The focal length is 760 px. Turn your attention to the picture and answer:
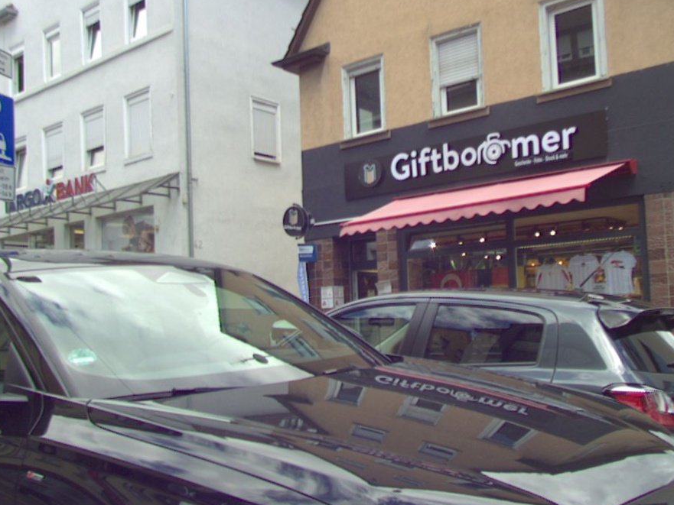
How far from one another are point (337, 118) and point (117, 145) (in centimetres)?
725

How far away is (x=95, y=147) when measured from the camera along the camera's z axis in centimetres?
2043

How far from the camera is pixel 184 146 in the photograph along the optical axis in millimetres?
18203

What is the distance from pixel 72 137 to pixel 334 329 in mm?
19439

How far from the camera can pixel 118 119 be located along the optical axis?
64.8ft

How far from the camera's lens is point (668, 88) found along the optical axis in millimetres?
11401

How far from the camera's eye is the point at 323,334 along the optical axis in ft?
10.8

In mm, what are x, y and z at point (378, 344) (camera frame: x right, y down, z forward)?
(166, 380, 3229)

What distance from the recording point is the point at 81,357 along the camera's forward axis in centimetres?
428

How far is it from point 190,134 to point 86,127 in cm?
423

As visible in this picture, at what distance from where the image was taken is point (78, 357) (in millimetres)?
4312

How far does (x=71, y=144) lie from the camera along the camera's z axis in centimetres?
2083

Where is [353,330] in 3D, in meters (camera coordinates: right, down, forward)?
(0.06, 0.33, 3.26)

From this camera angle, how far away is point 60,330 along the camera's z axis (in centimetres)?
439

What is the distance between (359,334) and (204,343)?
40.2 inches

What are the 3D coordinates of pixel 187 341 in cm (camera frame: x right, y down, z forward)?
(-77, 44, 384)

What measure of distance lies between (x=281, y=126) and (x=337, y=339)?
18243 millimetres
